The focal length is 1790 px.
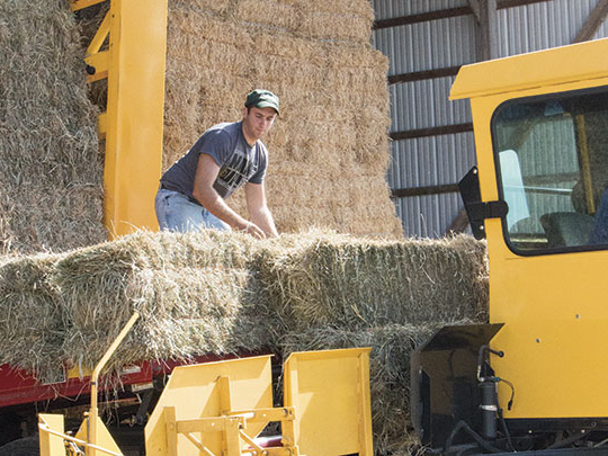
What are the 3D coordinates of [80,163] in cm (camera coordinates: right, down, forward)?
(-175, -50, 1400)

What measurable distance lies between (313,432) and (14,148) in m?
6.49

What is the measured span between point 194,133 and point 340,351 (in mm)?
9761

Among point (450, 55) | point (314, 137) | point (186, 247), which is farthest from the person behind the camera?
point (450, 55)

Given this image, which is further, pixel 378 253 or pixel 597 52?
pixel 378 253

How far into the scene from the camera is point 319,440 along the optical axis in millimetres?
7442

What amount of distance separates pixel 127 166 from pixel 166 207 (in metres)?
1.54

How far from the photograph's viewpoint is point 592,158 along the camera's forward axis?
6971mm

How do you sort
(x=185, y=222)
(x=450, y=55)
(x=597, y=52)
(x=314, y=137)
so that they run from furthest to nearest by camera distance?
(x=450, y=55) → (x=314, y=137) → (x=185, y=222) → (x=597, y=52)

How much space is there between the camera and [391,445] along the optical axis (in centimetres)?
807

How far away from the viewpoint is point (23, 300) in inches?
311

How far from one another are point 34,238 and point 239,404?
20.7ft

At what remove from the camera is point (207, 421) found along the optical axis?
6.75 meters

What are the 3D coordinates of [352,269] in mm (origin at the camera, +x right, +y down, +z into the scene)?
(245, 208, 8955)

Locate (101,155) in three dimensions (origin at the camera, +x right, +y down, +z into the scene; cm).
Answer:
(-163, -58, 1444)

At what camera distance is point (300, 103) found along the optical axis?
786 inches

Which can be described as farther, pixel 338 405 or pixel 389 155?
pixel 389 155

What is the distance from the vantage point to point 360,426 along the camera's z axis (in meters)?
7.69

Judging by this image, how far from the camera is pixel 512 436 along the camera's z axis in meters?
7.31

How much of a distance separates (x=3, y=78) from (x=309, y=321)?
554 centimetres

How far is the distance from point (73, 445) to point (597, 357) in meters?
2.02

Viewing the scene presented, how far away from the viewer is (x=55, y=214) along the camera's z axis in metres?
13.6

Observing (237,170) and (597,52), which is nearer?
(597,52)
